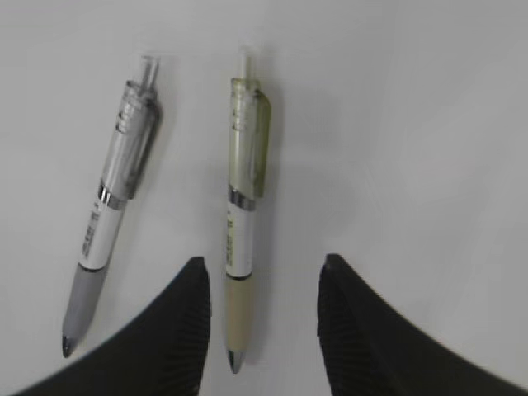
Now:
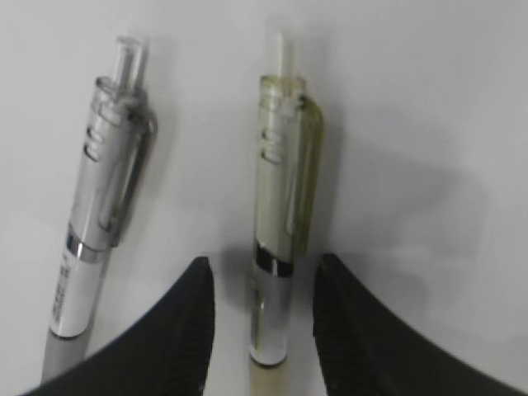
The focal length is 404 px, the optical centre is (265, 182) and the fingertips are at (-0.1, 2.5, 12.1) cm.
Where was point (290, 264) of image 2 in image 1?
[253, 201]
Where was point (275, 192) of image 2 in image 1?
[241, 150]
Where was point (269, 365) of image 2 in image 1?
[239, 277]
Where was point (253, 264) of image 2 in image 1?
[228, 202]
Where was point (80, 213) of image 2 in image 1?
[110, 171]
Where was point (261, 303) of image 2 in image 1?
[233, 230]
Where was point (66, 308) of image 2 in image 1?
[93, 246]
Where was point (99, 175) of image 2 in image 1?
[125, 144]
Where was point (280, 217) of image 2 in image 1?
[245, 168]
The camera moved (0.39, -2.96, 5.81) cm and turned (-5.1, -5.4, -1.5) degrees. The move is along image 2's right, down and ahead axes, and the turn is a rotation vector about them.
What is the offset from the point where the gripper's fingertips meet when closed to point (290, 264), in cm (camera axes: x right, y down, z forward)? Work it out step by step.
Match in image 1: (253, 201)
Lens distortion: small
Corrected for the turn = (253, 201) rotated by (5.1, 5.4, 1.5) degrees = (291, 165)
Parallax in y = 165 - 264 = -99 px
Pixels from centre = 165 - 182 = -17 px
Depth = (focal length * move down - pixels from centre * move ahead) / parallax = (404 * (-2.96) - (-17) * 5.81) / (-99) = (-1195.84 - (-98.77)) / (-99) = -1097.07 / (-99) = 11.1 cm
Right of the camera = (x - centre x) * depth / focal length = (290 - 265) * 11.1 / 404 = 0.7 cm
Down from the camera = (y - centre y) * depth / focal length = (264 - 182) * 11.1 / 404 = 2.3 cm
Offset = (right, down, depth) - fingertips = (0.7, 2.3, 11.1) - (-0.1, 2.5, 12.1) = (0.8, -0.2, -1.0) cm
Would closing now pinch that exact spot? yes
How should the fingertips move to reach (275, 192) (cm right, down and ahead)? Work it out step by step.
Match in image 1: (241, 150)
Lens distortion: small
Corrected for the turn = (241, 150) rotated by (5.1, 5.4, 1.5) degrees = (280, 113)
Parallax in y = 113 - 192 = -79 px
Pixels from centre = 113 - 182 = -69 px
Depth = (focal length * move down - pixels from centre * move ahead) / parallax = (404 * (-2.96) - (-69) * 5.81) / (-79) = (-1195.84 - (-400.89)) / (-79) = -794.95 / (-79) = 10.1 cm
Right of the camera = (x - centre x) * depth / focal length = (275 - 265) * 10.1 / 404 = 0.2 cm
Down from the camera = (y - centre y) * depth / focal length = (192 - 182) * 10.1 / 404 = 0.2 cm
Offset = (right, down, depth) - fingertips = (0.2, 0.2, 10.1) - (-0.1, 2.5, 12.1) = (0.3, -2.3, -2.0) cm
Would closing now pinch that exact spot? no
